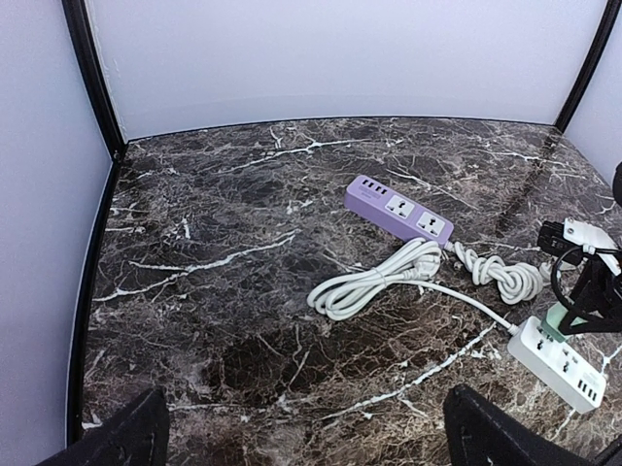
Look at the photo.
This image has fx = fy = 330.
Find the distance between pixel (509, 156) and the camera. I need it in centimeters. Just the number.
61.2
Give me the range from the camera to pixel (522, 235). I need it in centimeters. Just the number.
47.0
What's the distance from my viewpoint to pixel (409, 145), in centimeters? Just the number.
59.9
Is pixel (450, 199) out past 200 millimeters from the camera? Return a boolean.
true
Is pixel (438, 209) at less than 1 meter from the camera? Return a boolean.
true
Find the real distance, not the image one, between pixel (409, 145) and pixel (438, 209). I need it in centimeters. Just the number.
16.8
